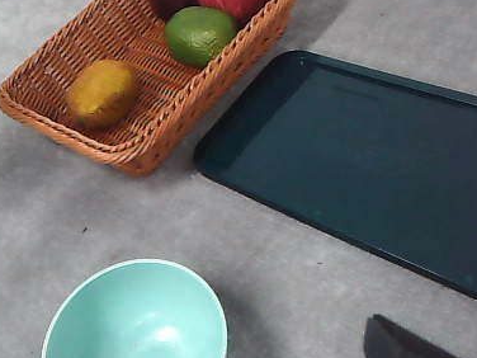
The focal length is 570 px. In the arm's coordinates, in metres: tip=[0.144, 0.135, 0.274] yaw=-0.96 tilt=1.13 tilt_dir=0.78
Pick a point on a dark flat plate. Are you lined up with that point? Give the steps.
Dark flat plate: at (386, 168)
Spot straight below the gripper: below the image
Gap right in the image ≈ 0.104 m
Gap up in the image ≈ 0.251 m
Image right, in the arm's axes = (cos(yaw), sin(yaw)) = (cos(-0.96), sin(-0.96)) = (0.574, -0.819)
Image up, in the arm's axes = (-sin(yaw), cos(yaw)) = (0.819, 0.574)
Move = gap right · image right + gap up · image up = 0.104 · (0.574, -0.819) + 0.251 · (0.819, 0.574) = (0.265, 0.059) m
Goal = tip + move = (0.144, 0.135) + (0.265, 0.059) = (0.409, 0.194) m
Length of the move = √(0.265² + 0.059²) = 0.271 m
Lined up (within 0.02 m)? 0.271 ≥ 0.02, so no
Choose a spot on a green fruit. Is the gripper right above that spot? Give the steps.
Green fruit: at (198, 32)
Spot straight below the gripper: below the image
Gap right in the image ≈ -0.022 m
Gap up in the image ≈ 0.403 m
Image right, in the arm's axes = (cos(yaw), sin(yaw)) = (cos(-0.96), sin(-0.96)) = (0.574, -0.819)
Image up, in the arm's axes = (-sin(yaw), cos(yaw)) = (0.819, 0.574)
Move = gap right · image right + gap up · image up = -0.022 · (0.574, -0.819) + 0.403 · (0.819, 0.574) = (0.317, 0.249) m
Goal = tip + move = (0.144, 0.135) + (0.317, 0.249) = (0.461, 0.384) m
Length of the move = √(0.317² + 0.249²) = 0.403 m
Lined up (within 0.02 m)? 0.403 ≥ 0.02, so no
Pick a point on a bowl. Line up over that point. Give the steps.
Bowl: at (135, 352)
Spot straight below the gripper: below the image
Gap right in the image ≈ -0.095 m
Gap up in the image ≈ 0.125 m
Image right, in the arm's axes = (cos(yaw), sin(yaw)) = (cos(-0.96), sin(-0.96)) = (0.574, -0.819)
Image up, in the arm's axes = (-sin(yaw), cos(yaw)) = (0.819, 0.574)
Move = gap right · image right + gap up · image up = -0.095 · (0.574, -0.819) + 0.125 · (0.819, 0.574) = (0.048, 0.150) m
Goal = tip + move = (0.144, 0.135) + (0.048, 0.150) = (0.192, 0.285) m
Length of the move = √(0.048² + 0.150²) = 0.157 m
Lined up to begin with (within 0.02 m)? 0.157 ≥ 0.02, so no
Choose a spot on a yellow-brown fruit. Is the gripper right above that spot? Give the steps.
Yellow-brown fruit: at (102, 92)
Spot straight below the gripper: below the image
Gap right in the image ≈ -0.114 m
Gap up in the image ≈ 0.353 m
Image right, in the arm's axes = (cos(yaw), sin(yaw)) = (cos(-0.96), sin(-0.96)) = (0.574, -0.819)
Image up, in the arm's axes = (-sin(yaw), cos(yaw)) = (0.819, 0.574)
Move = gap right · image right + gap up · image up = -0.114 · (0.574, -0.819) + 0.353 · (0.819, 0.574) = (0.224, 0.296) m
Goal = tip + move = (0.144, 0.135) + (0.224, 0.296) = (0.368, 0.431) m
Length of the move = √(0.224² + 0.296²) = 0.371 m
Lined up (within 0.02 m)? 0.371 ≥ 0.02, so no
